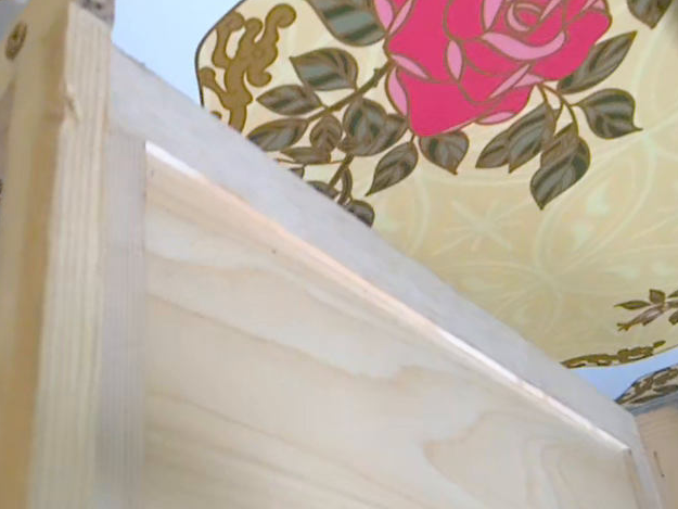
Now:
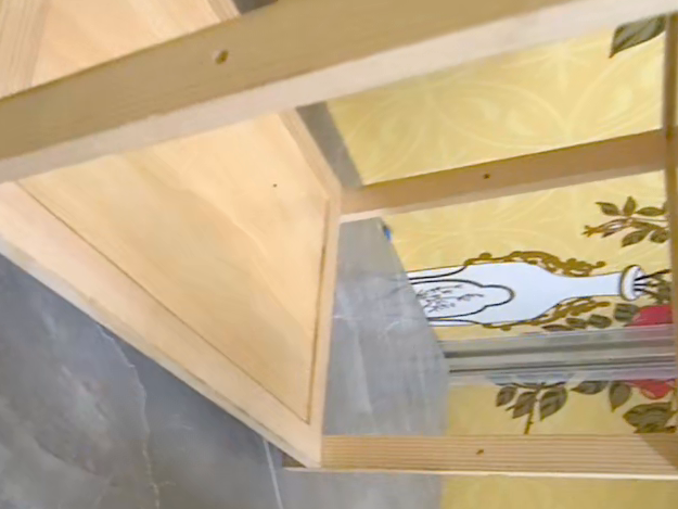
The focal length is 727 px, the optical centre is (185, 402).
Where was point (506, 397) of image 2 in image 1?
hidden
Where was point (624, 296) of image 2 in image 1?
out of view
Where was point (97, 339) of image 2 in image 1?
out of view
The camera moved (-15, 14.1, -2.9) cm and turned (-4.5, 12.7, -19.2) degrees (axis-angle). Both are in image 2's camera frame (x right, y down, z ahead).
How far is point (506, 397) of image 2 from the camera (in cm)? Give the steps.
Same point in image 1: hidden, so can't triangulate
Estimated depth ≈ 88.6 cm
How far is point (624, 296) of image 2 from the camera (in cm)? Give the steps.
Same point in image 1: out of view, so can't triangulate
Estimated depth ≈ 75.7 cm
